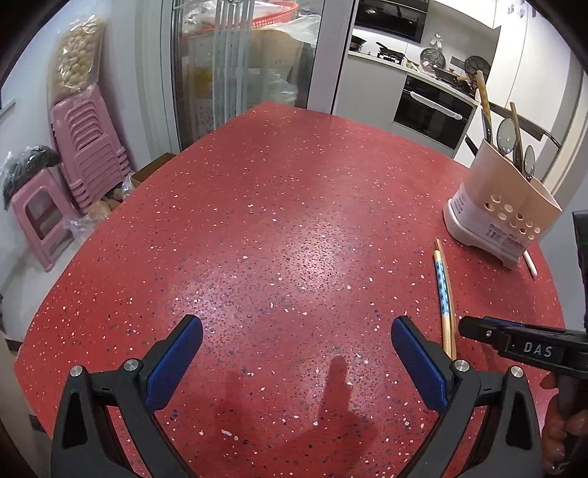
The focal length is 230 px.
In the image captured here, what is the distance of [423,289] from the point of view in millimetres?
192

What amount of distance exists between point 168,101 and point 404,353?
104.3cm

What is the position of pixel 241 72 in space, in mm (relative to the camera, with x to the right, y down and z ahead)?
(-166, -546, 519)

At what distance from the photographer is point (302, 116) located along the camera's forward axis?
44.9cm

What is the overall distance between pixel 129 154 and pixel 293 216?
1240 mm

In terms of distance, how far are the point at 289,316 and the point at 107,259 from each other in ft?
0.620

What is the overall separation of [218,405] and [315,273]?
128 millimetres

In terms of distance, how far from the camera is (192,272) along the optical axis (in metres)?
0.176

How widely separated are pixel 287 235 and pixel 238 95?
0.627m

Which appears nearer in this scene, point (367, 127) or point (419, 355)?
point (419, 355)

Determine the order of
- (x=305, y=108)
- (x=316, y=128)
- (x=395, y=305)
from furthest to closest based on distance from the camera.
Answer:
(x=305, y=108)
(x=316, y=128)
(x=395, y=305)

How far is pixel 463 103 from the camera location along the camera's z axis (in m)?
1.112

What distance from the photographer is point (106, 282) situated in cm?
15.4

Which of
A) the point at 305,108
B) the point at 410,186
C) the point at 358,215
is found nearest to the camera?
the point at 358,215

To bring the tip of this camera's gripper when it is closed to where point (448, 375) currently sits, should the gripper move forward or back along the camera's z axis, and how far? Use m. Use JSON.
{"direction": "back", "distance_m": 0.073}

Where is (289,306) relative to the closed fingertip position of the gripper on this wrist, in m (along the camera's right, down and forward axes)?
(-0.005, 0.007, 0.039)

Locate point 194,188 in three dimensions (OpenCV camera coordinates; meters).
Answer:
(-0.123, -0.075, 0.245)

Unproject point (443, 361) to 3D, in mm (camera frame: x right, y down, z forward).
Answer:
(56, 42, 66)

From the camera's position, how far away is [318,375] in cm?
13.8

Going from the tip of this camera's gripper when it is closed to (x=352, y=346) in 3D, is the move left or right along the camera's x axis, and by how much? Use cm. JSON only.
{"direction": "right", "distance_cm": 4.2}

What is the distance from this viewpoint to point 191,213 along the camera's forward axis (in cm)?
21.9

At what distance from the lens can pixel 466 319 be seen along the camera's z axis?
0.493 ft

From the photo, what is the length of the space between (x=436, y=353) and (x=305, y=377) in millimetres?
93

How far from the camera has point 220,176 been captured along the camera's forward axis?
0.868ft

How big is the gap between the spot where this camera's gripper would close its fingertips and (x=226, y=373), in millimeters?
66

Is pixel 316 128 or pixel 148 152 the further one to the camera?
pixel 148 152
